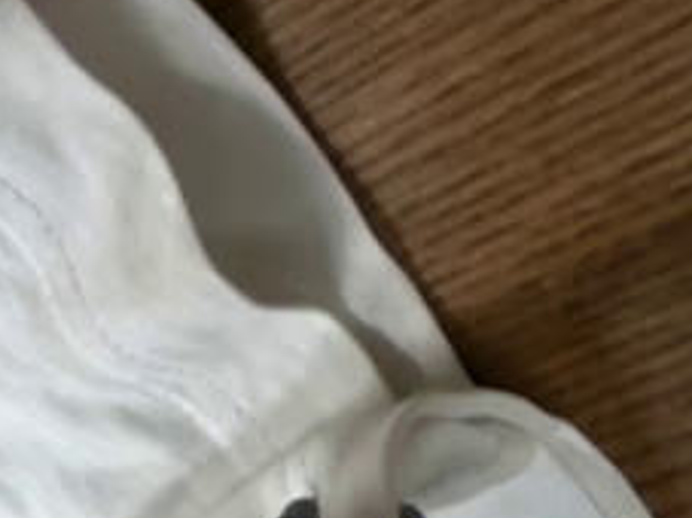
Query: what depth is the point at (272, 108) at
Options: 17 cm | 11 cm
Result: 11 cm
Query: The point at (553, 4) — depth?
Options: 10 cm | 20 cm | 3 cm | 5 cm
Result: 10 cm
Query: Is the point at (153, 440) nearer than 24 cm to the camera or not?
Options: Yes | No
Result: Yes
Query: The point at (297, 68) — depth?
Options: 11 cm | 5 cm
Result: 11 cm
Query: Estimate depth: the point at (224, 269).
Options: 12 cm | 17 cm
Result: 12 cm
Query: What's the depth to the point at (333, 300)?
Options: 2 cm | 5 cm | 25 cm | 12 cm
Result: 12 cm
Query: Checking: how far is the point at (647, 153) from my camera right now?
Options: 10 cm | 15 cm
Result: 10 cm
